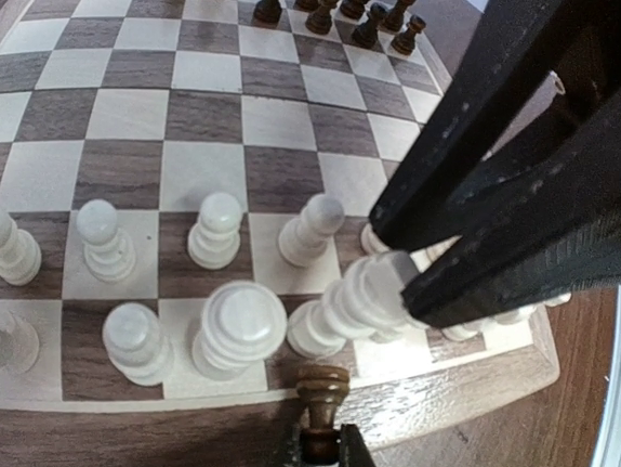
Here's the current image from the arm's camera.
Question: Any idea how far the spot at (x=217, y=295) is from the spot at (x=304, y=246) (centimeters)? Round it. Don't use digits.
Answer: Five centimetres

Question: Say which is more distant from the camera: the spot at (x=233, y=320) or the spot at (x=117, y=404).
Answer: The spot at (x=117, y=404)

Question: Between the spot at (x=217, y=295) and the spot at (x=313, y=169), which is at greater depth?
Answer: The spot at (x=313, y=169)

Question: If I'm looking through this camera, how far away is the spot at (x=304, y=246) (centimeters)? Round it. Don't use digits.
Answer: Eleven centimetres

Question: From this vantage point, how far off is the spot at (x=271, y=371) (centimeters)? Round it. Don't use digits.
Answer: Ten centimetres

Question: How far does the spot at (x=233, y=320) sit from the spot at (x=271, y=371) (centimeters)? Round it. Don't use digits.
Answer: Five centimetres

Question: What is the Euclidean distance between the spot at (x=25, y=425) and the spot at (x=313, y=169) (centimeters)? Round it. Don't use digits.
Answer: Thirteen centimetres

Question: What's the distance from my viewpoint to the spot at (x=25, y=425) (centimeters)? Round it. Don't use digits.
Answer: Seven centimetres

